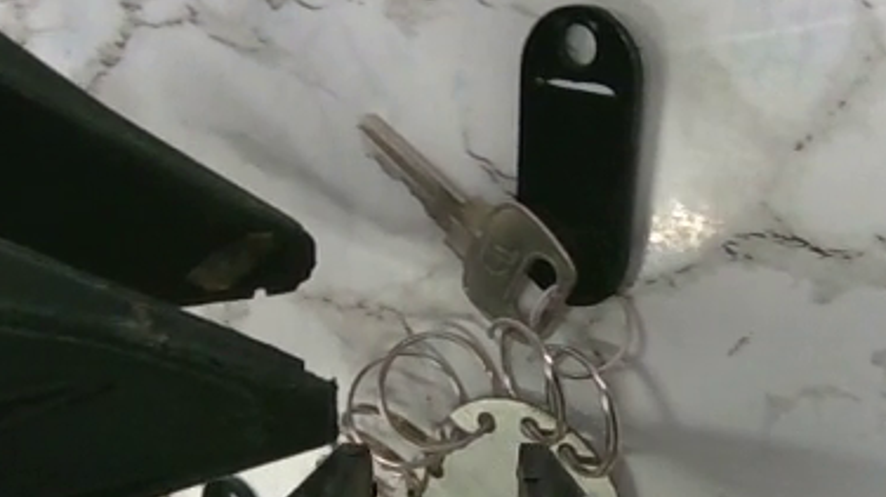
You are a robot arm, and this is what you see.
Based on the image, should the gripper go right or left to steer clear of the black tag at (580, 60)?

left

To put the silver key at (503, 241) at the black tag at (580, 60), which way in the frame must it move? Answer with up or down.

up

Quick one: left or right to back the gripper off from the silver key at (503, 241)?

left

